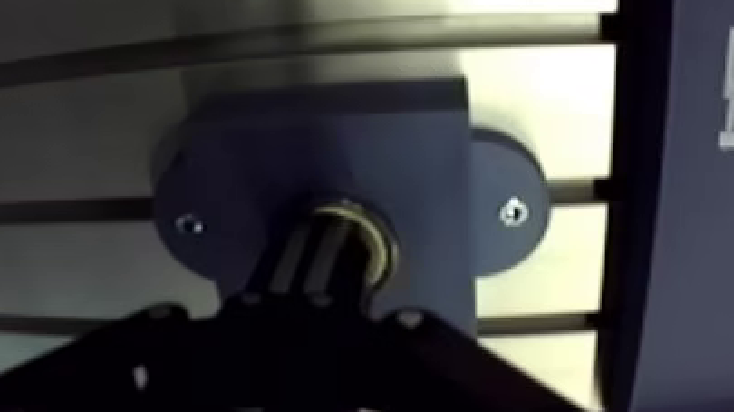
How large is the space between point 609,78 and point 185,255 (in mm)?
136

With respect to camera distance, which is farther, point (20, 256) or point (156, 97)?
point (20, 256)

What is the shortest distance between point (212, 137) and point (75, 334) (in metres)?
0.13

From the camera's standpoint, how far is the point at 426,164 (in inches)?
6.81

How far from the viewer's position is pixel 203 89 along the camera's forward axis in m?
0.20

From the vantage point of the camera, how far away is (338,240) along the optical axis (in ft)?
0.55

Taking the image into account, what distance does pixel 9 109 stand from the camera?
8.10 inches

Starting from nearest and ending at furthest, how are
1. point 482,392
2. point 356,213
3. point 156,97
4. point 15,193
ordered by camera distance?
point 482,392 → point 356,213 → point 156,97 → point 15,193

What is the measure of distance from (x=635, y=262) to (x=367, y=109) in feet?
0.29

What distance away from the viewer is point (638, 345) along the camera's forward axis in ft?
0.62

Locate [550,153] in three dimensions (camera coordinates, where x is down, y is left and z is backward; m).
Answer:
(-0.015, -0.052, -0.194)

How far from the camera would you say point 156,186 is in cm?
20.4

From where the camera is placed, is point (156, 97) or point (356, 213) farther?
point (156, 97)

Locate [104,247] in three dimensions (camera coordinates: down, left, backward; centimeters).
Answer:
(1.5, 9.1, -22.8)

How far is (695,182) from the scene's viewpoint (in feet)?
0.61

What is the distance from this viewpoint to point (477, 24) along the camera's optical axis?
18.3cm

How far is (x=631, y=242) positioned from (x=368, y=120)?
0.281 ft

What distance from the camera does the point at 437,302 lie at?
0.19 m

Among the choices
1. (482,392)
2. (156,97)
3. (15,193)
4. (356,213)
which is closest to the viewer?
(482,392)

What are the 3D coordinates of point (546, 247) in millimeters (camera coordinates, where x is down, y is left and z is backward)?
(13, -55, -209)

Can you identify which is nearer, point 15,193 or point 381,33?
point 381,33

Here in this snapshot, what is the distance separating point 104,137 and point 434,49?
105 mm
